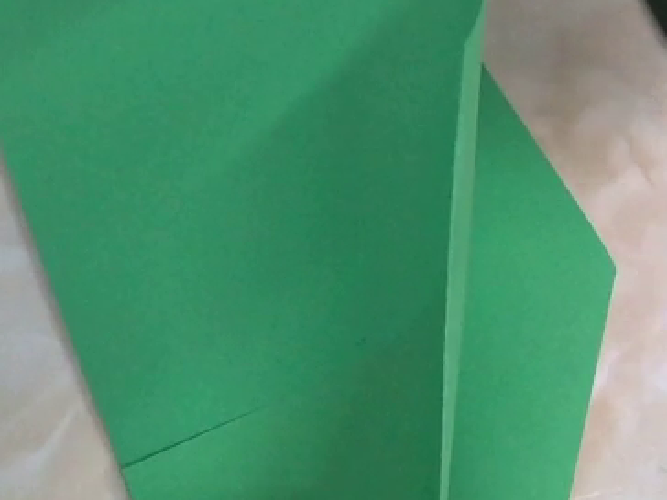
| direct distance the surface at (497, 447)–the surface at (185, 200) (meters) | 0.070 |
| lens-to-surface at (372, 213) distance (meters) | 0.135 |
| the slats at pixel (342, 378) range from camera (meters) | no slats in view |
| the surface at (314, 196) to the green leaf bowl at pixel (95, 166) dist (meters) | no green leaf bowl in view |
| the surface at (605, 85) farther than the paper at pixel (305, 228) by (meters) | 0.024 |
